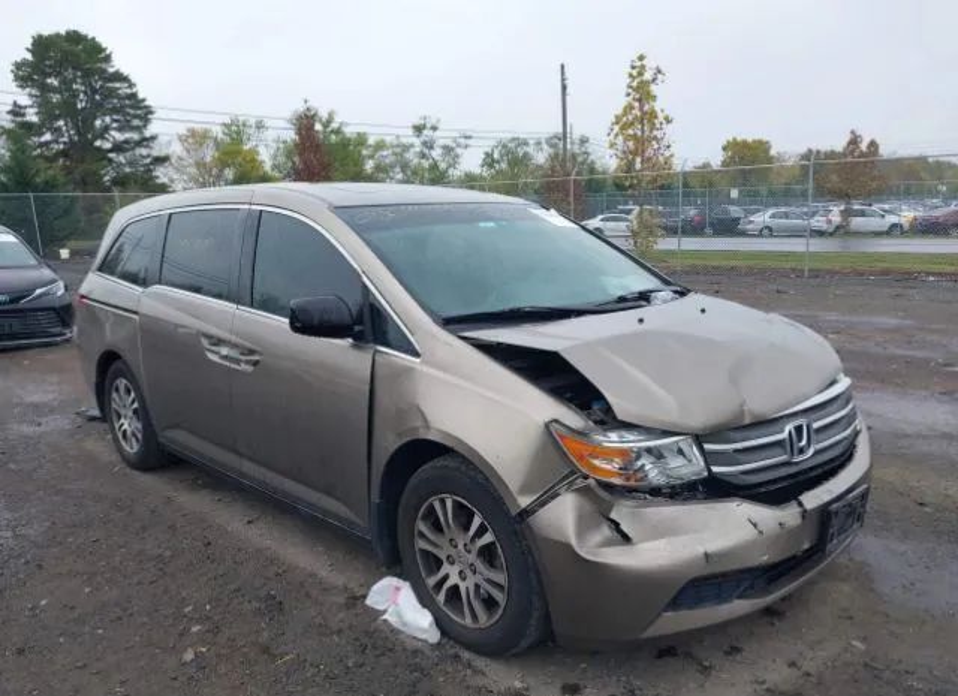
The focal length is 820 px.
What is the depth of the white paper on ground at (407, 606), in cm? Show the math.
Edges: (375, 582), (438, 642)
Actual span: about 35.4 cm
Apparent span = sqrt((438 - 375)^2 + (642 - 582)^2) = 87 px
Distance = focal length * actual span / apparent span = 820 * 35.4 / 87 = 333.7 cm
